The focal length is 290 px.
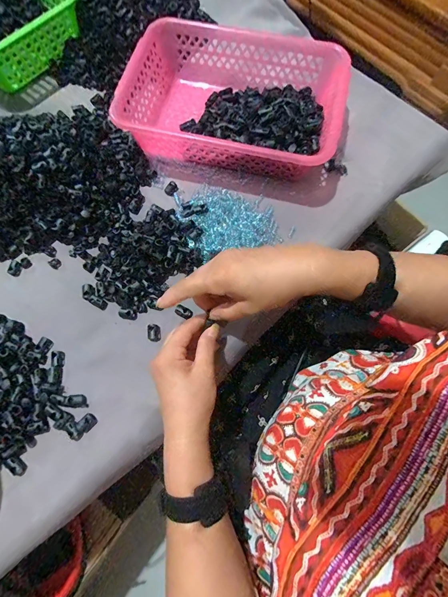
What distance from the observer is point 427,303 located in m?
0.326

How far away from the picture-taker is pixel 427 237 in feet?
2.209

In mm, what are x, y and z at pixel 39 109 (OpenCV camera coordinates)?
(-322, -330, 509)

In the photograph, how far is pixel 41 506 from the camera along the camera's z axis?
0.330m

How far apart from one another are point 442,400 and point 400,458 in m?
0.050

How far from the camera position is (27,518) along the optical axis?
0.326 meters

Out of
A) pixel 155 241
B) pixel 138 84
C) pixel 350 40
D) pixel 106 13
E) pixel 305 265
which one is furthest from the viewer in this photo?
pixel 350 40

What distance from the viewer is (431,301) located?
1.057ft

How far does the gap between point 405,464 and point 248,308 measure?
0.561 feet

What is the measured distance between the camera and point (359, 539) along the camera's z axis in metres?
0.185

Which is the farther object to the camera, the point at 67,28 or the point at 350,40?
the point at 350,40

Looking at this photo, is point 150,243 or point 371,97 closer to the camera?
point 150,243

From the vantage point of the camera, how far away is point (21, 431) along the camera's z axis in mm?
338

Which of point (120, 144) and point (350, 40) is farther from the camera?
point (350, 40)

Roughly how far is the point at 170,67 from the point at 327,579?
26.11 inches

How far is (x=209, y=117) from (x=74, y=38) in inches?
11.19

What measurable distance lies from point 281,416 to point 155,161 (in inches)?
16.16

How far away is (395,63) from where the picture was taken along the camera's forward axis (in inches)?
42.65

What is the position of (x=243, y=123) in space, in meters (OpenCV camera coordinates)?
(0.027, -0.243, 0.405)

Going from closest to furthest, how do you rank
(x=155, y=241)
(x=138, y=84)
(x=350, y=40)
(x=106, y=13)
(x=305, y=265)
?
(x=305, y=265), (x=155, y=241), (x=138, y=84), (x=106, y=13), (x=350, y=40)

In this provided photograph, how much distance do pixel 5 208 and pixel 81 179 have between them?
0.355 feet

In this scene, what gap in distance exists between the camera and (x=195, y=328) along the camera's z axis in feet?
1.102

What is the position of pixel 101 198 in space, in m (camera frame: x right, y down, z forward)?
(-0.174, -0.143, 0.417)
